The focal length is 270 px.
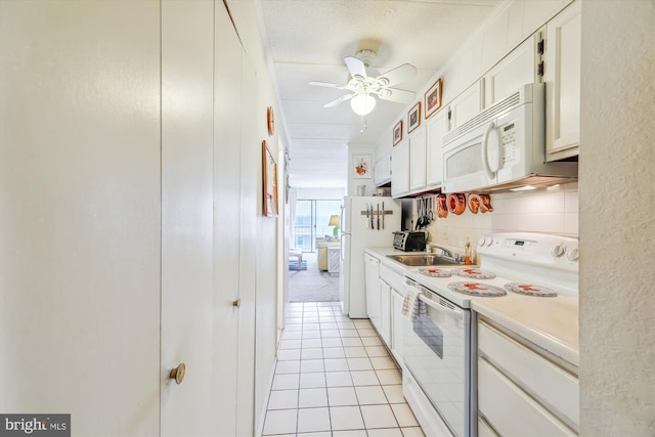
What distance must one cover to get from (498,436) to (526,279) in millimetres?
815

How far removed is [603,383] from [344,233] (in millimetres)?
3202

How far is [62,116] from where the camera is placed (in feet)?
1.05

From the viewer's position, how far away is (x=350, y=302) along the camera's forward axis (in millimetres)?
3498

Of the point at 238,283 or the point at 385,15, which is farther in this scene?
the point at 385,15

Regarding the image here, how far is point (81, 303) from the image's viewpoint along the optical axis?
0.35 m

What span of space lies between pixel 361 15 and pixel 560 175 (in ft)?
4.33

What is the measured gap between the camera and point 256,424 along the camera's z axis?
148cm

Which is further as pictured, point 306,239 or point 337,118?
point 306,239

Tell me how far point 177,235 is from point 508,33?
6.09 ft

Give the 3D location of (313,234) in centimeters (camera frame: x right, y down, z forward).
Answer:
(-49, 58, 968)

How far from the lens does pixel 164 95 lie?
21.3 inches

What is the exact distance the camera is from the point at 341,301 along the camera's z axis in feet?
12.5

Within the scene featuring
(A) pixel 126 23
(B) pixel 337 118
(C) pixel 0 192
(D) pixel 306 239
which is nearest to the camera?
(C) pixel 0 192

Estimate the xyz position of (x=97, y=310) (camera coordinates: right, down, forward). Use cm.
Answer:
(-31, 13, 38)

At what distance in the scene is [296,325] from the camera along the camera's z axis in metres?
3.21

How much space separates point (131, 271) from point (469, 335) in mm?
1320

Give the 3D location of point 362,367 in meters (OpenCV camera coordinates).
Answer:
(0.30, 1.28, 2.35)

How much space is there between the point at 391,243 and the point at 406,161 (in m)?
1.13

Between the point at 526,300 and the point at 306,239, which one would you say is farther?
the point at 306,239

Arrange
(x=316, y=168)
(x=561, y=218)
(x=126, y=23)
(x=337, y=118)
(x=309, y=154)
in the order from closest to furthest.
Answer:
(x=126, y=23), (x=561, y=218), (x=337, y=118), (x=309, y=154), (x=316, y=168)

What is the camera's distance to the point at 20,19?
0.28 metres

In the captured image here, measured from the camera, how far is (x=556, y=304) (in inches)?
46.2
